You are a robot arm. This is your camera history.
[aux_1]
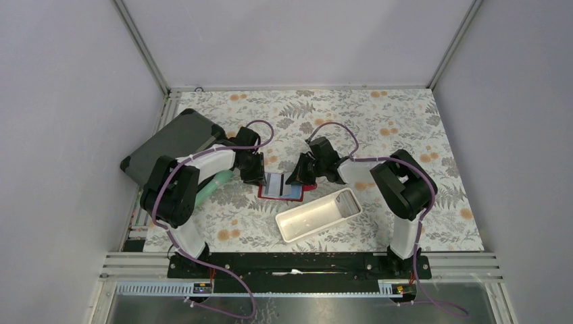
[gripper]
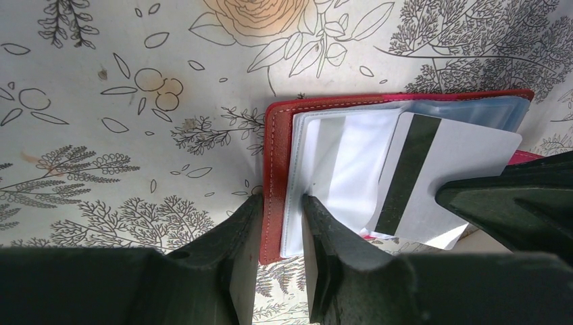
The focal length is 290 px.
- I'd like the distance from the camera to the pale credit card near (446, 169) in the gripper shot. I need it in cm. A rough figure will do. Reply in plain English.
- 15 cm.
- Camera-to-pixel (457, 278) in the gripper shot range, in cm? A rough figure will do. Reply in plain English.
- Roughly 3 cm.
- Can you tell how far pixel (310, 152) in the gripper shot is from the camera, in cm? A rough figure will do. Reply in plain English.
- Roughly 13 cm from the viewpoint.
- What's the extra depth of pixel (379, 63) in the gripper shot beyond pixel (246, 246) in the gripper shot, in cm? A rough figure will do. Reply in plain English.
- 4 cm more distance.
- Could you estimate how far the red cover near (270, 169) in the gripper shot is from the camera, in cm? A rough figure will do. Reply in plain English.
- The red cover near (270, 169) in the gripper shot sits about 13 cm away.
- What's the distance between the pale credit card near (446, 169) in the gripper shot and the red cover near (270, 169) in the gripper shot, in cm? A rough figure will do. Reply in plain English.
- The distance is about 9 cm.
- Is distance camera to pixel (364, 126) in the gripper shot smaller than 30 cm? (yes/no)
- Yes
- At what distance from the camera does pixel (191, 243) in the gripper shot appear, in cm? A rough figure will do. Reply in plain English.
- It's 8 cm away.
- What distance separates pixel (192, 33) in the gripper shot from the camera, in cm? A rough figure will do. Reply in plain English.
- Around 10 cm.
